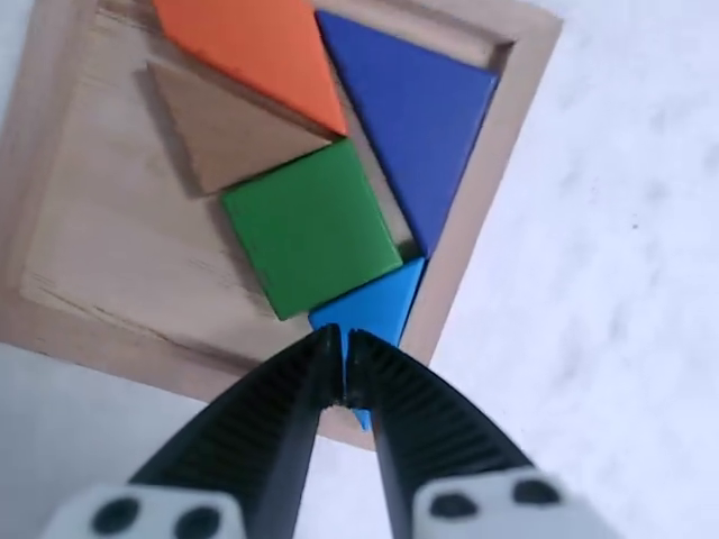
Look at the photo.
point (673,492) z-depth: 0.155m
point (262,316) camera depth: 0.140m
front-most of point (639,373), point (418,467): point (418,467)
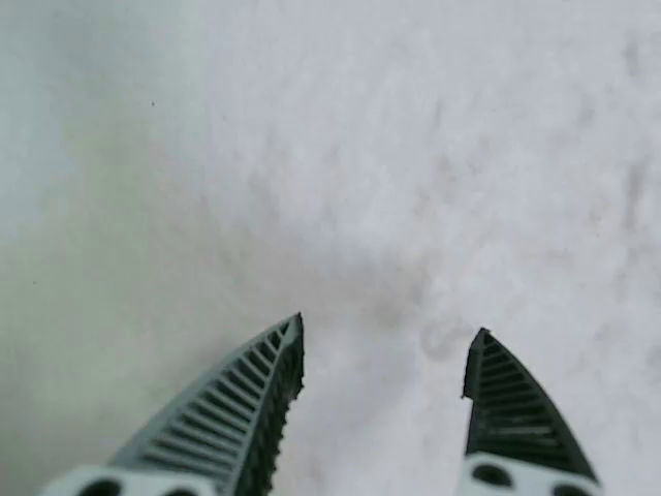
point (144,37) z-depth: 0.149m
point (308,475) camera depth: 0.144m
